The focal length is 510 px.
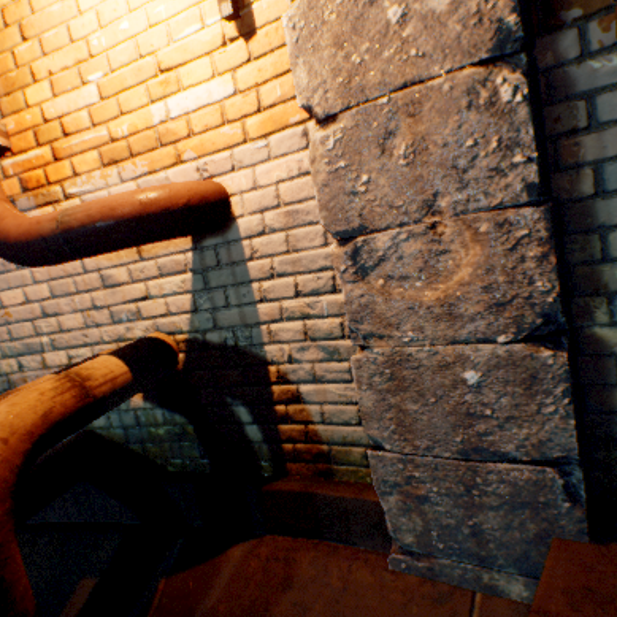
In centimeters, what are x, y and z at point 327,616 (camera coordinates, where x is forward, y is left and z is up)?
(187, -7, -115)

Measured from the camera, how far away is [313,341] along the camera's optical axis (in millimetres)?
2083

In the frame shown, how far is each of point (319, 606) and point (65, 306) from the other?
1.86m

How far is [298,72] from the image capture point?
5.43ft

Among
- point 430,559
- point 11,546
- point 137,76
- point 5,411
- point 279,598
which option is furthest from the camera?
point 137,76

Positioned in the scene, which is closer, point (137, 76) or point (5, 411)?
point (5, 411)

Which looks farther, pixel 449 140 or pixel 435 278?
pixel 435 278

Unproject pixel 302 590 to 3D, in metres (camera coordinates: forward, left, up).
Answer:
(1.98, 0.03, -1.12)

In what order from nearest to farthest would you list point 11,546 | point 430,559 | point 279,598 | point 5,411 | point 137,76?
point 11,546 < point 5,411 < point 430,559 < point 279,598 < point 137,76

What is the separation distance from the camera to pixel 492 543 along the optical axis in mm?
1672

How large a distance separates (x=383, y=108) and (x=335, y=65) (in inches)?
8.3

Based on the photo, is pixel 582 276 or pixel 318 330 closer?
pixel 582 276

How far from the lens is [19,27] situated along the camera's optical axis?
2318mm

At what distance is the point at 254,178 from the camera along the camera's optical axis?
2.04m

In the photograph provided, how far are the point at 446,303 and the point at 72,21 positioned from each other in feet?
6.72

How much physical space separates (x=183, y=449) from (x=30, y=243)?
1.21 meters

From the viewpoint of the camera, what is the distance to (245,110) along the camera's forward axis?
2.00 meters

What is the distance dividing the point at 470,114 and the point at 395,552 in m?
1.51

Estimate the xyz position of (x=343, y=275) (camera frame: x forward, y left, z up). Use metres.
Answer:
(1.74, -0.11, 0.11)

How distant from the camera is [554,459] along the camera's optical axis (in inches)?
60.0

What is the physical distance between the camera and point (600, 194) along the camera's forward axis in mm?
1468

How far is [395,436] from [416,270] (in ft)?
1.93

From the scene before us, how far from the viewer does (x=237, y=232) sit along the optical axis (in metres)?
2.13
